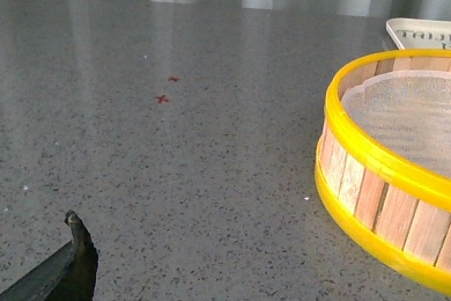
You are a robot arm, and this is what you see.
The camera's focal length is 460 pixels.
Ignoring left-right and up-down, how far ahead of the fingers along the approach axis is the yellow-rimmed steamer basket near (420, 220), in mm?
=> I'd say 112 mm.
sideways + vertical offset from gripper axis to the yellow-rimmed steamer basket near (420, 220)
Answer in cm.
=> Go 8.3 cm right and 8.0 cm down.
